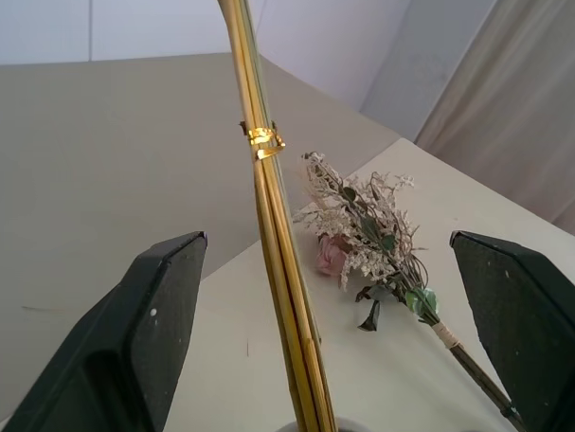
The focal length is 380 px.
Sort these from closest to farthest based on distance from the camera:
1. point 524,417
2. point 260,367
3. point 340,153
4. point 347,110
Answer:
1. point 524,417
2. point 260,367
3. point 340,153
4. point 347,110

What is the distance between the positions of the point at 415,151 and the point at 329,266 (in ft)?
1.533

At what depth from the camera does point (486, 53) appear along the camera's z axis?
1.313 metres

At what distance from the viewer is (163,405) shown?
74 mm

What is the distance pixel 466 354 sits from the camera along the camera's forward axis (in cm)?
30.5

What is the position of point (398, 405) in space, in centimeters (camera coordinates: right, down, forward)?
(8.3, 14.2, 27.4)

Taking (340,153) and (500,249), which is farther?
(340,153)

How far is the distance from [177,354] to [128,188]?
1.027 ft

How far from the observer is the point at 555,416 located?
65 millimetres

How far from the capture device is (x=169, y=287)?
3.06 inches

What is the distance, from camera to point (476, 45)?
131.9cm

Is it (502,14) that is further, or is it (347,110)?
(502,14)

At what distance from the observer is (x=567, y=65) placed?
1.205m

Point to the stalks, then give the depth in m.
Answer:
(275, 236), 0.094 m

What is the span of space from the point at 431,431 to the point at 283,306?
24.4cm

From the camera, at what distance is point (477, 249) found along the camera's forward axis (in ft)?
0.292

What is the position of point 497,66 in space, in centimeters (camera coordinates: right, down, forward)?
(75.6, -53.8, 131.6)

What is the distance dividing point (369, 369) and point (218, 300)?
0.431ft
